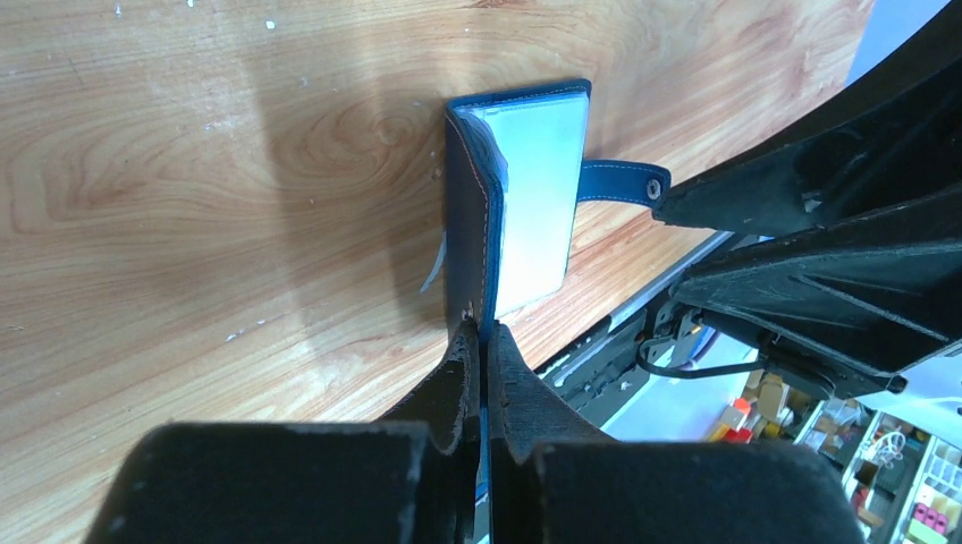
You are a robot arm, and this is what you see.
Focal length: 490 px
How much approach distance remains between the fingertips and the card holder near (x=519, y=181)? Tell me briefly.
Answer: The gripper's remaining advance to be level with the card holder near (x=519, y=181) is 7.4 cm.
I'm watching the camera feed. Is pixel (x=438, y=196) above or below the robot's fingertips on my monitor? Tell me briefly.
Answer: Pixel (x=438, y=196) appears above the robot's fingertips in the image.
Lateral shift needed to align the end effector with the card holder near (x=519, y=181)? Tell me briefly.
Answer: Laterally, the card holder near (x=519, y=181) lies away from the gripper tips by 1.3 cm right.
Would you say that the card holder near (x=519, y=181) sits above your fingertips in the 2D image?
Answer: Yes.
